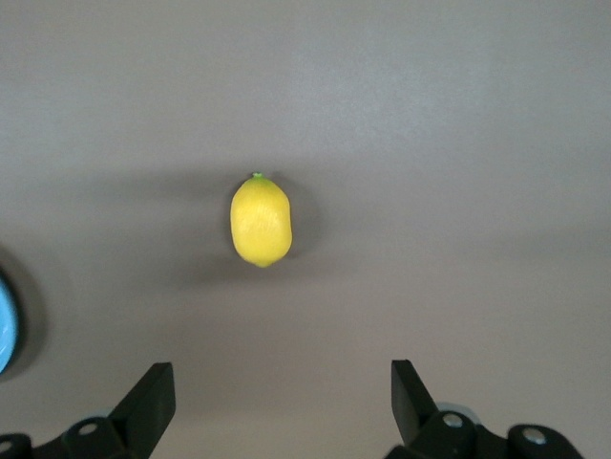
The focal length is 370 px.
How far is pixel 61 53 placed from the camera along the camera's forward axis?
35.2cm

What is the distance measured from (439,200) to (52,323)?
1.491ft

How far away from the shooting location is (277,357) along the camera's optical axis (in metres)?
0.431

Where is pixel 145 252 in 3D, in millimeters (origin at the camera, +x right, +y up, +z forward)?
(-176, -24, 400)

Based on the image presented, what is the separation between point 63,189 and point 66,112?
0.079 meters

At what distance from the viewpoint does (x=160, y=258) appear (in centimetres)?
40.2

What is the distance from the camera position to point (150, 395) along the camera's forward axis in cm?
12.6

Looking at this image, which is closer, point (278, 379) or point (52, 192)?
point (52, 192)

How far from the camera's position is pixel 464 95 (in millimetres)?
362

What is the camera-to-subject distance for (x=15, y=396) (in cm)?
44.2

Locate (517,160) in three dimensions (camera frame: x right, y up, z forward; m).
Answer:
(0.216, 0.073, 0.378)

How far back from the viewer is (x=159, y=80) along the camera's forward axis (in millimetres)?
358

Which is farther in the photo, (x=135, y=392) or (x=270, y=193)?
(x=270, y=193)

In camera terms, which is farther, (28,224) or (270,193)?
(28,224)

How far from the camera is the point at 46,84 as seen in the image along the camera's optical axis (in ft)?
1.176

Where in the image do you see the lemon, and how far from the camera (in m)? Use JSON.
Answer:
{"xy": [261, 221], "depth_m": 0.349}

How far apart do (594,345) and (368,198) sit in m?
0.324

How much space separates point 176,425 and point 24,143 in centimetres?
36.0
